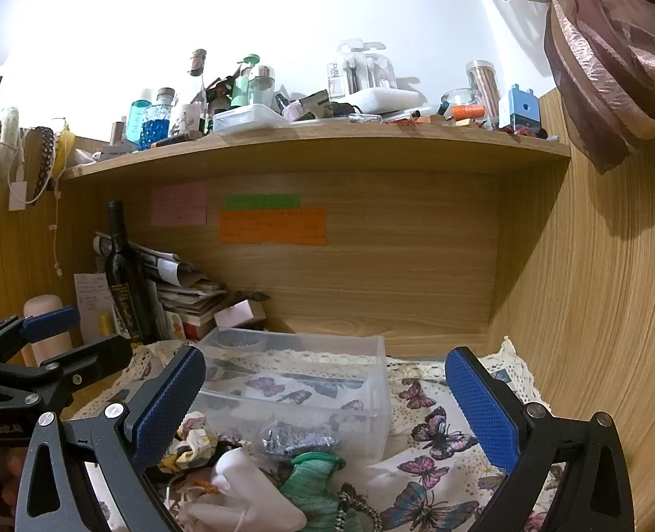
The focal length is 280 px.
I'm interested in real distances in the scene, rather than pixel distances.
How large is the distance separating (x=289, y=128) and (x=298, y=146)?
0.031m

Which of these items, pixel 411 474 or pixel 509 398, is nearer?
pixel 509 398

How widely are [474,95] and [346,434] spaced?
1.522ft

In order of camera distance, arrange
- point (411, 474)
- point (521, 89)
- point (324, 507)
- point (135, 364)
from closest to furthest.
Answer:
point (324, 507) → point (411, 474) → point (521, 89) → point (135, 364)

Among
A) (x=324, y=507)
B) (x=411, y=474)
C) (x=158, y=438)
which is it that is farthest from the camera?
(x=411, y=474)

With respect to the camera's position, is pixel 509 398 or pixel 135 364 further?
pixel 135 364

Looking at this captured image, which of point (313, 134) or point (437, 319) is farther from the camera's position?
point (437, 319)

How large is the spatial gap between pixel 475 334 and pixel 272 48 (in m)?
0.708

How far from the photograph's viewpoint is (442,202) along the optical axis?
0.456 meters

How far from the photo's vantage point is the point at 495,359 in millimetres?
381

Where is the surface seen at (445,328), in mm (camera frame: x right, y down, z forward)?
(222, 116, 494)

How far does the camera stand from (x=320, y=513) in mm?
159

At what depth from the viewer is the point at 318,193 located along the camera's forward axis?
48.3cm

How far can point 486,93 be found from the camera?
343 millimetres

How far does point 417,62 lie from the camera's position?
414 millimetres

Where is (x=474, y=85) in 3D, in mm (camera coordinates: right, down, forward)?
(246, -304, 359)

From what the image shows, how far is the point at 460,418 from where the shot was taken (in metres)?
0.289

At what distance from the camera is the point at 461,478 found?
0.666 feet

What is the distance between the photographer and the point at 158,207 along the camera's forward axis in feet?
1.725

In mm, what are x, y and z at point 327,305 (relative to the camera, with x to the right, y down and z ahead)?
(0, 72, 518)

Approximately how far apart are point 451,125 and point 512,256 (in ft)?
0.864

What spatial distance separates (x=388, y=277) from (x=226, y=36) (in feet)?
2.138

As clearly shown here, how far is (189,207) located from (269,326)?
288 mm
